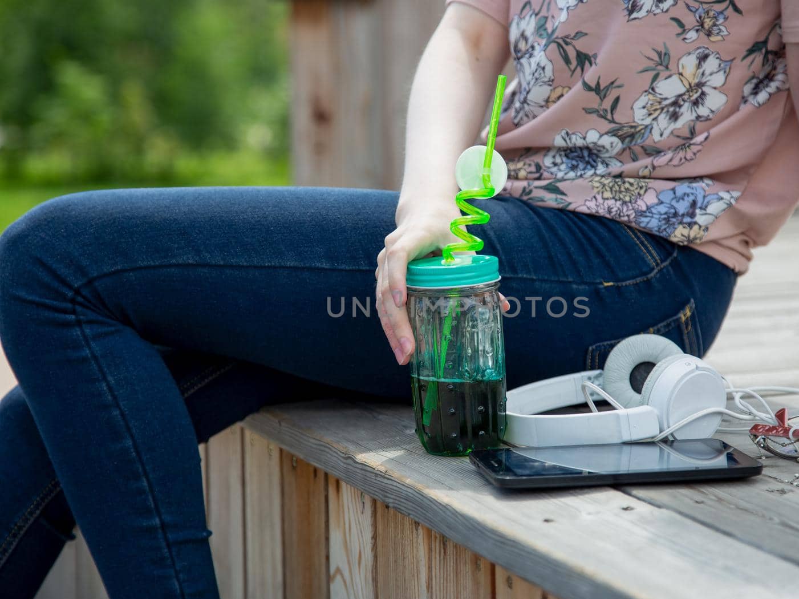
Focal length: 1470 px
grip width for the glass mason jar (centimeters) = 7.1
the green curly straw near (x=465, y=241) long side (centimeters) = 27.5
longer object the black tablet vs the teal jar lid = black tablet
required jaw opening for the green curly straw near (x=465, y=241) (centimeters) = 2.5
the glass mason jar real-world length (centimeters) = 15.3
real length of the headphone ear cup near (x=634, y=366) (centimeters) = 6.5
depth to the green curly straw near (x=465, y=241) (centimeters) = 113.1
